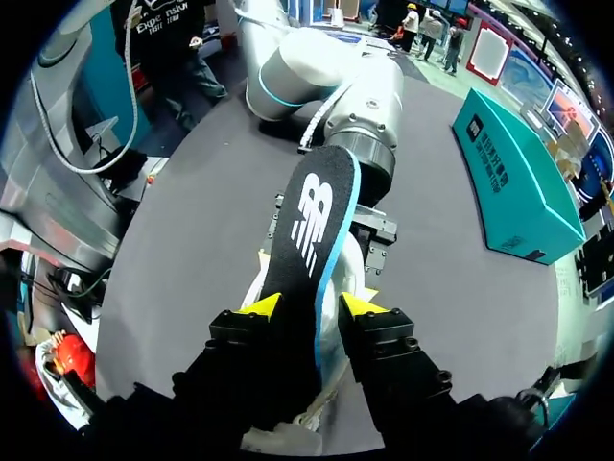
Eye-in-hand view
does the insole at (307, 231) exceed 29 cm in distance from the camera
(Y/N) N
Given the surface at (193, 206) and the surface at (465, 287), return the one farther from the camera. The surface at (193, 206)
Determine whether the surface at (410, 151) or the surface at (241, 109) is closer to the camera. The surface at (410, 151)
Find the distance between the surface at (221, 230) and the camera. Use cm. ~25.6 cm
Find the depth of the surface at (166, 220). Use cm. ~26.1 cm
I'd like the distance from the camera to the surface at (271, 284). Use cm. ~13.0 cm
